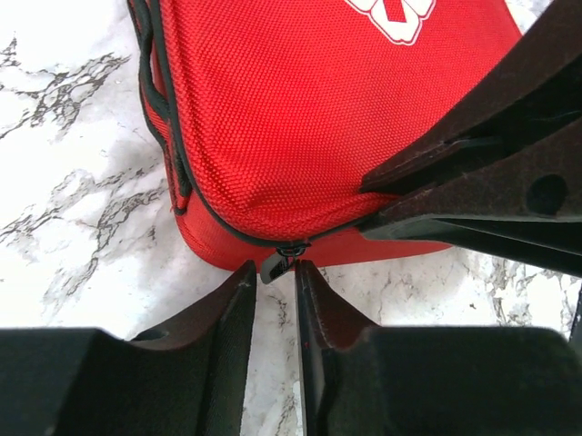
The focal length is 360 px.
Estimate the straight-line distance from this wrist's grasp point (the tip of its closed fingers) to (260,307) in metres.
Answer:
0.060

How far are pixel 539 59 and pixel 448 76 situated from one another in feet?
0.391

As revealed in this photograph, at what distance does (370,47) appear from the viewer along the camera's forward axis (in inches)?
6.45

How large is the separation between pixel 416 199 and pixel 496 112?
0.112 ft

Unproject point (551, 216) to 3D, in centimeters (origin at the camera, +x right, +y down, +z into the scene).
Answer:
(4.9, -0.1, 6.8)

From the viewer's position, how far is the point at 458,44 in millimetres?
190

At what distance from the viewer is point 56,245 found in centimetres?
17.3

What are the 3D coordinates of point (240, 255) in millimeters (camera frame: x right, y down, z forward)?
(-24, 15, 162)

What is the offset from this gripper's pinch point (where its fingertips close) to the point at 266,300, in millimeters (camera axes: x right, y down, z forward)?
(-8, 26, 54)

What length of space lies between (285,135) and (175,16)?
0.057 metres

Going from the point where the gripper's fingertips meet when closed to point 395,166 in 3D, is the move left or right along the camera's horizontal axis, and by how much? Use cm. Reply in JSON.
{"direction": "right", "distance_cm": 4.1}

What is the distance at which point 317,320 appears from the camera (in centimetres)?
8.4

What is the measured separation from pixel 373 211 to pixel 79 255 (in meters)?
0.144

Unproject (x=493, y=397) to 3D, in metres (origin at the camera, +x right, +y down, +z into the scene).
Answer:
(0.017, 0.015, 0.031)

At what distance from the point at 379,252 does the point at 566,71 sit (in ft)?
0.513

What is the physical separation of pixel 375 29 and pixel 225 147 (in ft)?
0.339

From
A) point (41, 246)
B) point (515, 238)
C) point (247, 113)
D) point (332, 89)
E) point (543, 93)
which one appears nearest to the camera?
point (543, 93)

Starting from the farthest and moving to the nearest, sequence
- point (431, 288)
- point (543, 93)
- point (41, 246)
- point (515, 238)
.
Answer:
point (431, 288), point (41, 246), point (515, 238), point (543, 93)

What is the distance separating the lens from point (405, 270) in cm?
24.5

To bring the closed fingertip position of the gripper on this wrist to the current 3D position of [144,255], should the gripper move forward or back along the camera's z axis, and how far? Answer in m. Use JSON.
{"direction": "forward", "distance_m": 0.037}

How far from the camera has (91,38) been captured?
0.214 m

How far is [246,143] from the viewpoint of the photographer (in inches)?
4.82

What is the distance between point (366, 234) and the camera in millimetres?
140

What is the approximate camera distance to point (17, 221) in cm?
17.0

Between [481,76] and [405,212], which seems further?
[481,76]

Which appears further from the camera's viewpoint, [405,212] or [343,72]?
[343,72]
